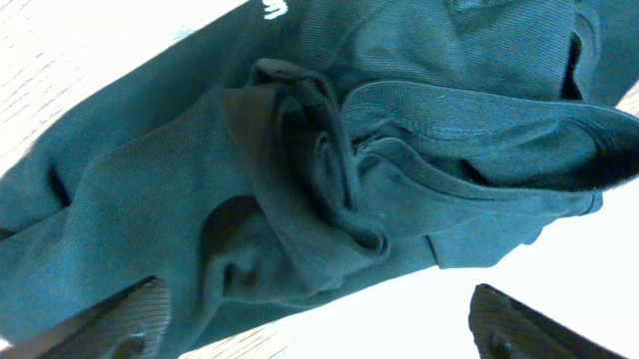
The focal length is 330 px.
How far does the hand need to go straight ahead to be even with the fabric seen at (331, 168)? about 0.037 meters
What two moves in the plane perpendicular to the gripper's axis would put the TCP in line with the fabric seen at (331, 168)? 0.005 meters to the right and 0.024 meters up
